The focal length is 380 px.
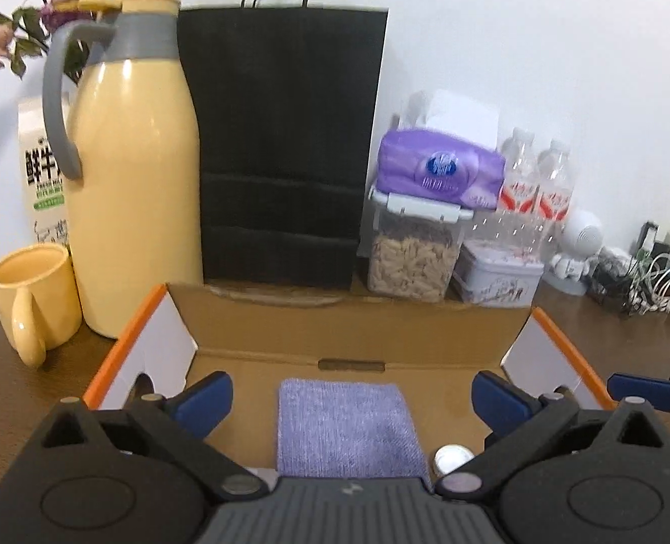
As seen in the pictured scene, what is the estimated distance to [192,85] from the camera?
367 mm

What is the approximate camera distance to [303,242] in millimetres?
435

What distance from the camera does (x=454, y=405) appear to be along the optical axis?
290 millimetres

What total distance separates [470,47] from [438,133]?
0.18 metres

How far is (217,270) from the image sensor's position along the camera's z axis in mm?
451

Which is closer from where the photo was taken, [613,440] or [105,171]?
[613,440]

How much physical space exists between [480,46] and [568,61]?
0.499ft

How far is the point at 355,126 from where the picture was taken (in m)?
0.38

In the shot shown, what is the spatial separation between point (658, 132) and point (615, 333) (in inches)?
15.60

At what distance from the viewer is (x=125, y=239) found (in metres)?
0.28

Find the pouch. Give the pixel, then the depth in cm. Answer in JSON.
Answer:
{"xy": [351, 431], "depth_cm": 24.2}

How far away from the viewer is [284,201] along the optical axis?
418mm

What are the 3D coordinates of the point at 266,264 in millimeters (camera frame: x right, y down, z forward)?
(-82, -10, 446)

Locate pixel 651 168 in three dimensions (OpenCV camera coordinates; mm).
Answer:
(579, -197, 492)

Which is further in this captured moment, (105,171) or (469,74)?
(469,74)

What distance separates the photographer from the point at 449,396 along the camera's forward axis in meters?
0.30

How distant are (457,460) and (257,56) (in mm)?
420

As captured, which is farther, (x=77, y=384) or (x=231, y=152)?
(x=231, y=152)
